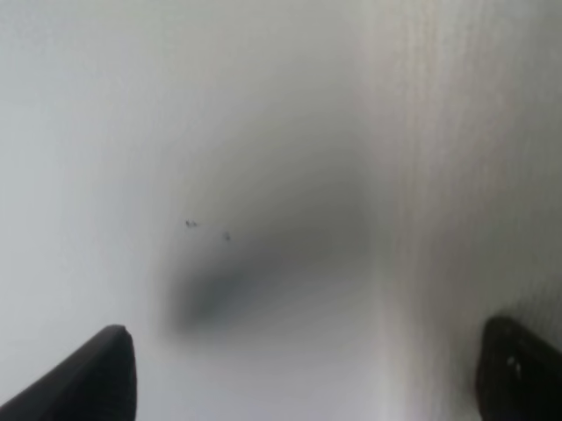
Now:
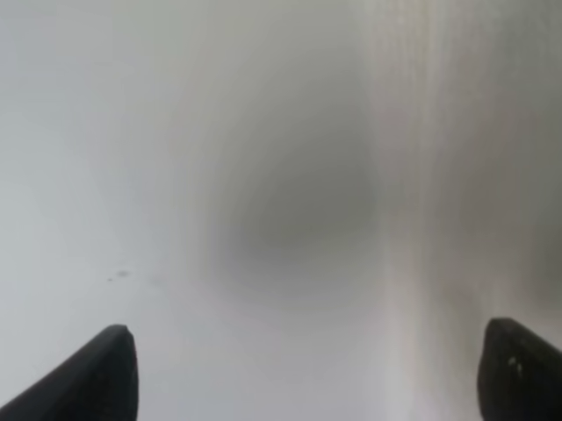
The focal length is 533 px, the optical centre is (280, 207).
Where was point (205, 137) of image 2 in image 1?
[319, 67]
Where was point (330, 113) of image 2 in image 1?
[487, 51]
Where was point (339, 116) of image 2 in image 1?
[498, 56]
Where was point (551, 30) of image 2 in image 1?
out of view
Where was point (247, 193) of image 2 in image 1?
[361, 144]
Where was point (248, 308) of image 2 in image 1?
[340, 284]
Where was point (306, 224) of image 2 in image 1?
[430, 190]
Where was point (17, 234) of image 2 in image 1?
[72, 165]
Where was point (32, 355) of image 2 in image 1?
[76, 311]
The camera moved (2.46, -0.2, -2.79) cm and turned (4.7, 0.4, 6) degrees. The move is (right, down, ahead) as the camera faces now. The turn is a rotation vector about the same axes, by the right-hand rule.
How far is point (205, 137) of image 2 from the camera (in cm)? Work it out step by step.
In image 1: (319, 67)
Lens distortion: small
With the camera's turn undone = (319, 67) rotated by (-4.7, -0.4, -6) degrees = (302, 110)
Shift in x = 302 - 205 = 97 px
Pixels from centre = 302 - 280 = 22 px
Depth = (focal length * move right - pixels from centre * move ahead) / shift = (533 * 2.46 - 22 * (-2.79)) / 97 = (1311.18 - (-61.38)) / 97 = 1372.56 / 97 = 14.2 cm
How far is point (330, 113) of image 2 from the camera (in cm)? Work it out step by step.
In image 1: (487, 51)
Lens distortion: small
With the camera's turn undone = (487, 51) rotated by (-4.7, -0.4, -6) degrees = (464, 78)
Shift in x = 464 - 330 = 134 px
Pixels from centre = 464 - 280 = 184 px
Depth = (focal length * move right - pixels from centre * move ahead) / shift = (533 * 2.46 - 184 * (-2.79)) / 134 = (1311.18 - (-513.36)) / 134 = 1824.54 / 134 = 13.6 cm
